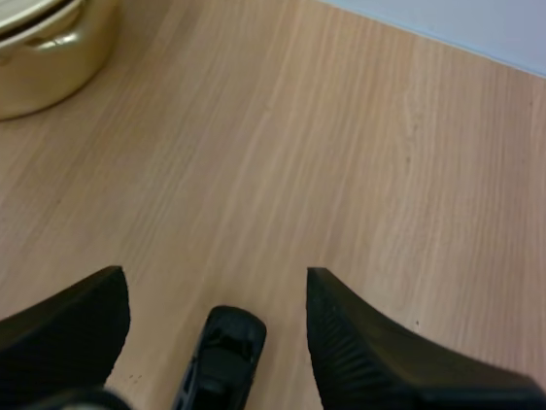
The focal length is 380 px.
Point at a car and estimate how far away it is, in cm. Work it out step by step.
Position in the image: (223, 353)
Endpoints: (194, 354), (254, 376)
Span in the image = sqrt((254 - 194)**2 + (376 - 354)**2) = 64 px
Physical span ~ 2.6 cm
Depth = focal length * physical span / span in the image = 380 * 2.6 / 64 = 15.4 cm
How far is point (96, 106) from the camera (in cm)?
20.8
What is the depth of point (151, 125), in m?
0.207
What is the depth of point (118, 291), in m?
0.115
